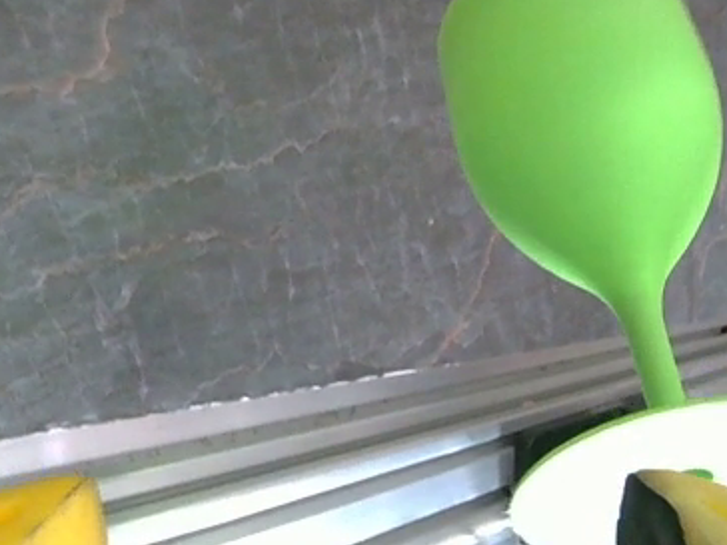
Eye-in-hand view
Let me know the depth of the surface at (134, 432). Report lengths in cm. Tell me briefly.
Somewhere near 30.4 cm.

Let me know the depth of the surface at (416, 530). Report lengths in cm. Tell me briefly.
Somewhere near 41.0 cm.

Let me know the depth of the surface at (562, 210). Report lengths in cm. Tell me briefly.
Somewhere near 20.3 cm.

